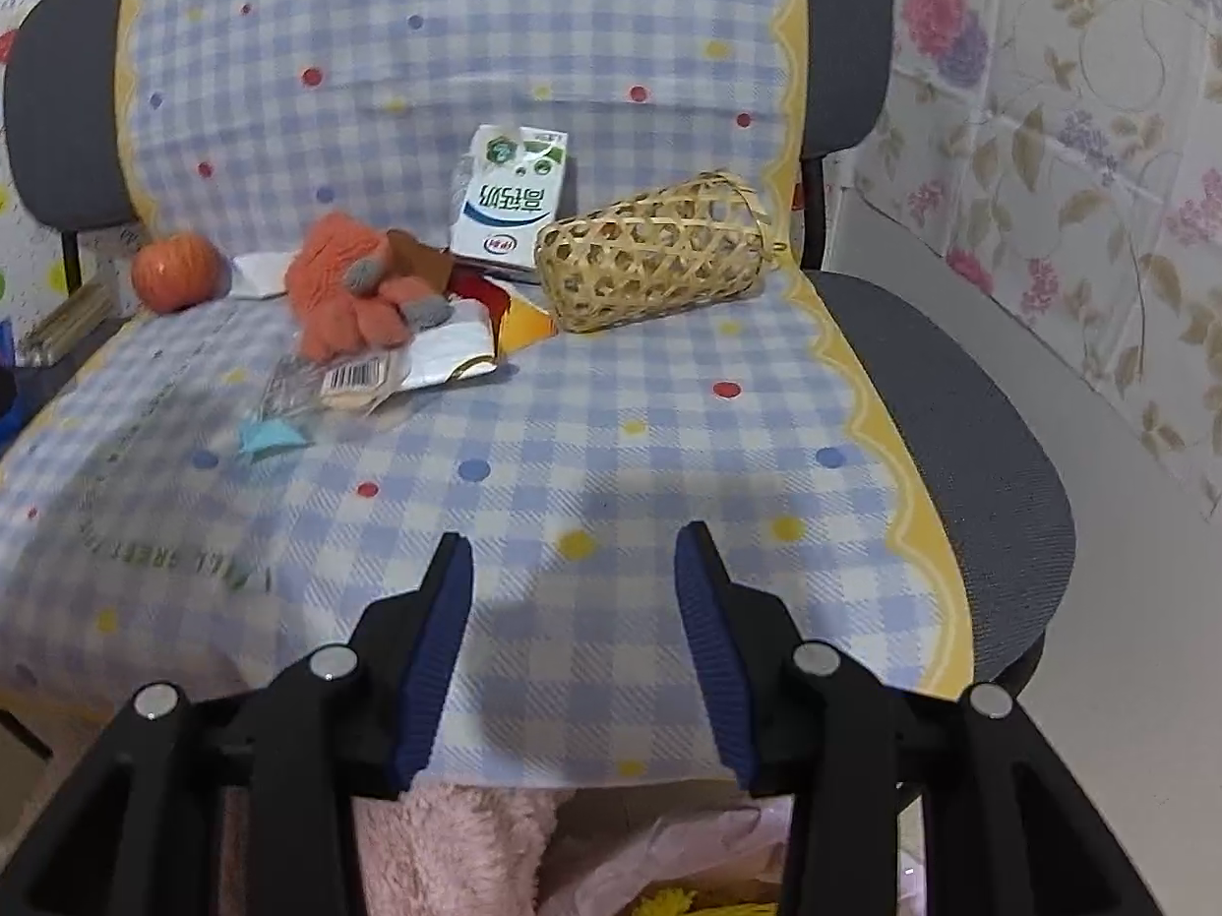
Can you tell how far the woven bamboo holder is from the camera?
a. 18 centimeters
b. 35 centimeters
b.
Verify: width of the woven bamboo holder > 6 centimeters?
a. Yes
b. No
a.
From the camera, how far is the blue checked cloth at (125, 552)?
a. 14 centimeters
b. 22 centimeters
b.
